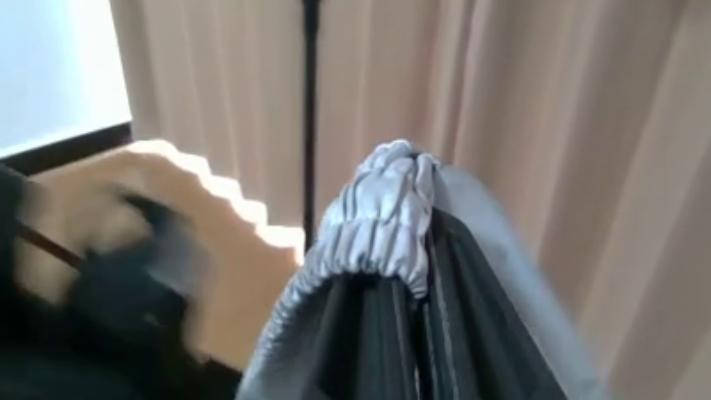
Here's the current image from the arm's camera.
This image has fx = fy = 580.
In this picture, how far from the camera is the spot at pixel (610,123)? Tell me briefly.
Around 0.89 m.

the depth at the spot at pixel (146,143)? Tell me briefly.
1.89 m, roughly.

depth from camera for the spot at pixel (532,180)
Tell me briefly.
Roughly 1.04 m from the viewpoint.

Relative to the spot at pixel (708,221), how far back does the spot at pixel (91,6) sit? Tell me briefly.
Close to 1.17 m.

